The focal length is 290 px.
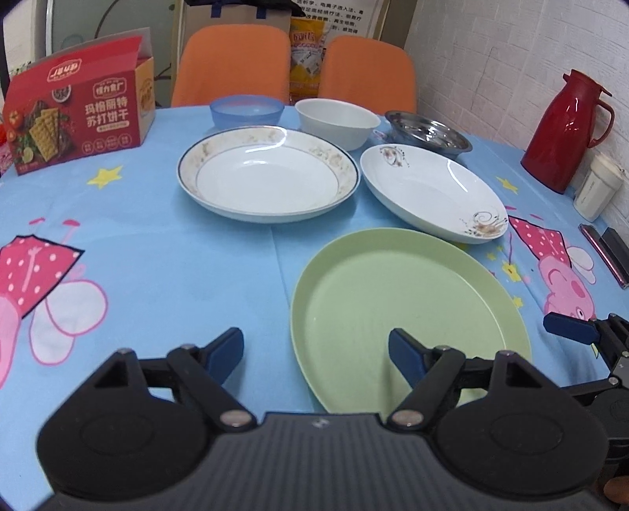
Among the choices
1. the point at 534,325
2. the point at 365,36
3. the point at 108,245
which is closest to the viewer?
the point at 108,245

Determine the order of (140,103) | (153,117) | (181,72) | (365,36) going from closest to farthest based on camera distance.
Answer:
(140,103)
(153,117)
(181,72)
(365,36)

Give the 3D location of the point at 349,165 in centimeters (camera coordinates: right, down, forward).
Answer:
(2.6, -9.8, 28.9)

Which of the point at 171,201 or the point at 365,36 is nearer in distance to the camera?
the point at 171,201

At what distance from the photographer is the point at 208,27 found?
630 mm

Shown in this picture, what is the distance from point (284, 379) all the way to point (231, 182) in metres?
0.20

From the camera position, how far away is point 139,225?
0.705 feet

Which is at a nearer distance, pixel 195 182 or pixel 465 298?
pixel 465 298

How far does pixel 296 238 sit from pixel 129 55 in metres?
0.32

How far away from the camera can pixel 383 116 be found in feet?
1.72

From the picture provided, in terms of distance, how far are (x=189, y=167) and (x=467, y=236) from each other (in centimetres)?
26.3

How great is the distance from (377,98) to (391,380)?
972mm

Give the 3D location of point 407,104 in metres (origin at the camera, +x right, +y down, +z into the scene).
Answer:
(0.300, -0.567, 0.917)

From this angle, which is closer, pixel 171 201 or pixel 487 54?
pixel 171 201

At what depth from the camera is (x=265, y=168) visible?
0.984 ft

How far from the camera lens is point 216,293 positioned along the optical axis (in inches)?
7.32

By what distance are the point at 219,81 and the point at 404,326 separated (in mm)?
871

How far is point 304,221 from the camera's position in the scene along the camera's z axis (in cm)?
25.4

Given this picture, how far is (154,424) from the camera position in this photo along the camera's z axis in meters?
0.05

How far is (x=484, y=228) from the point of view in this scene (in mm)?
286

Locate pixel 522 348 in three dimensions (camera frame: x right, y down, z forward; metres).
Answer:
(0.150, 0.066, 0.177)

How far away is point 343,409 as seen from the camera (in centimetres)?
14.5

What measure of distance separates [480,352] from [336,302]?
0.373ft
